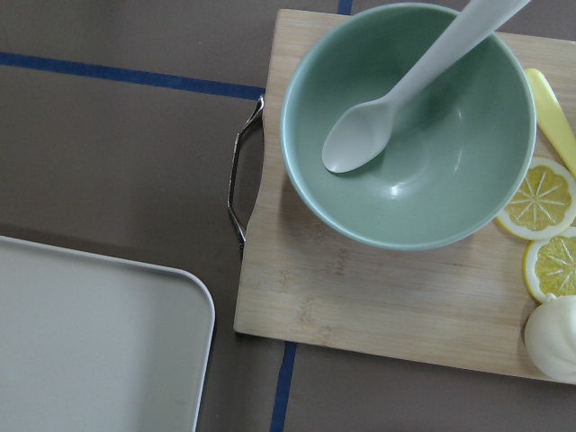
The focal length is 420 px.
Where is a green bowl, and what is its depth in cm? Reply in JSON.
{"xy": [451, 168], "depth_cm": 26.2}
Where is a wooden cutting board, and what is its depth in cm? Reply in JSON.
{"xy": [453, 305], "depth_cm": 29.6}
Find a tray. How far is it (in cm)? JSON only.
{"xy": [106, 337], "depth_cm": 32.4}
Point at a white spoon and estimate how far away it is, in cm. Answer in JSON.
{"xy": [361, 134], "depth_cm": 26.5}
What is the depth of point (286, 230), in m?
0.303
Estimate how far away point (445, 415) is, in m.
0.308
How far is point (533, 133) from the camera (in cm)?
22.0
